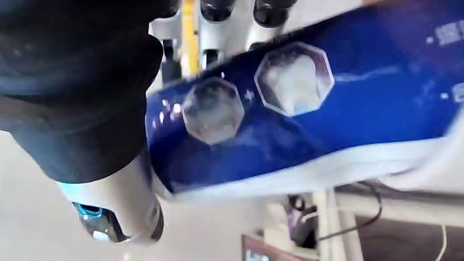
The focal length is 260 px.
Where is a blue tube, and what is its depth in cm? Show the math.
Location: (323, 96)
Endpoints: (306, 26), (352, 147)
Apparent span = sqrt((352 - 306)**2 + (147 - 26)**2) = 129 px
Physical span ~ 4.5 cm
Depth = focal length * physical span / apparent span = 260 * 4.5 / 129 = 9.1 cm
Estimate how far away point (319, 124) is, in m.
0.088
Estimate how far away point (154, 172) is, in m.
0.107
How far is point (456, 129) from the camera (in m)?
0.074
